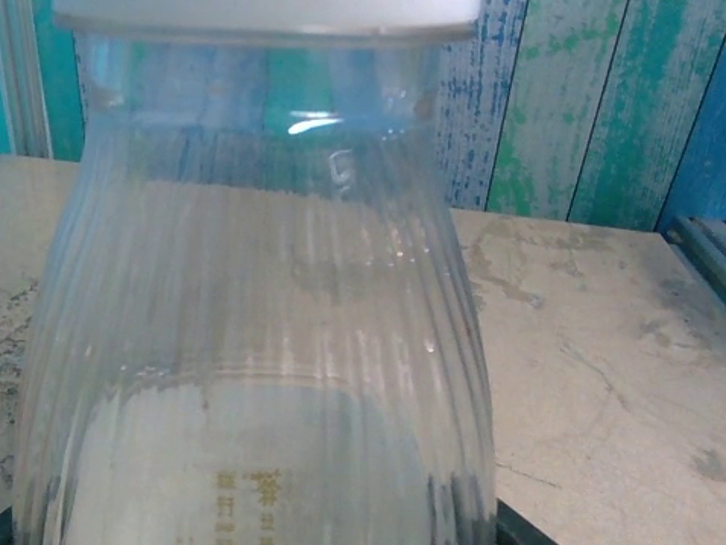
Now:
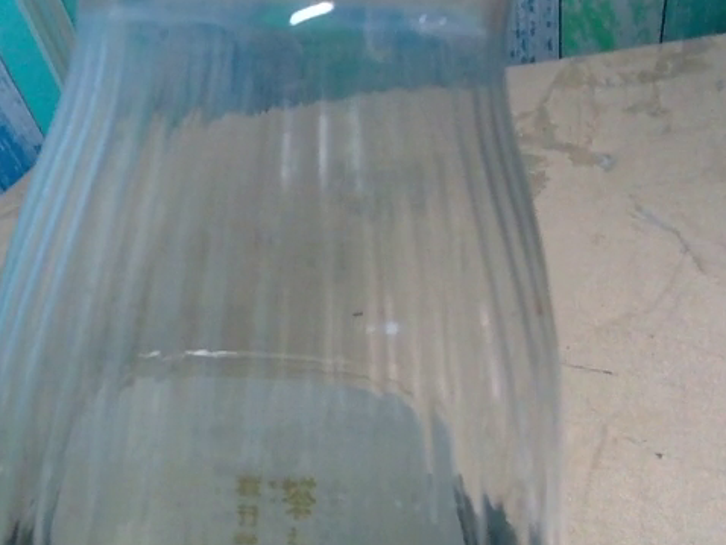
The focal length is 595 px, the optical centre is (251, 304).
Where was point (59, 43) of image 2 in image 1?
[19, 62]
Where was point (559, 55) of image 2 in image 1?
[486, 210]
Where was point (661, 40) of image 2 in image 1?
[568, 221]
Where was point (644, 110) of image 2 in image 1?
[564, 268]
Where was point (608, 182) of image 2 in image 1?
[538, 318]
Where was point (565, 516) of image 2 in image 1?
out of view
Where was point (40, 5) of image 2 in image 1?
[11, 20]
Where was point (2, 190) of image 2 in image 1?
out of view
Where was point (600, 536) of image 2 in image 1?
out of view
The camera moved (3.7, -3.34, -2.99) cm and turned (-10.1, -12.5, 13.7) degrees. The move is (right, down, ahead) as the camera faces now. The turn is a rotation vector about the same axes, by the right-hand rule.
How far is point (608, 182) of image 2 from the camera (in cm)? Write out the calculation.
Match in image 1: (538, 318)
Lens distortion: small
Corrected for the turn = (538, 318) rotated by (10.1, 12.5, -13.7) degrees = (709, 109)
Parallax in x = 709 - 608 = 101 px
Pixels from centre = 709 - 251 = 458 px
Depth = (focal length * move right - pixels from centre * move ahead) / parallax = (595 * 3.7 - 458 * (-2.99)) / 101 = (2201.5 - (-1369.42)) / 101 = 3570.92 / 101 = 35.4 cm
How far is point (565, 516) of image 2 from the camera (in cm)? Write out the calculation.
Match in image 1: out of view, so can't triangulate
Depth by eye: about 21.5 cm
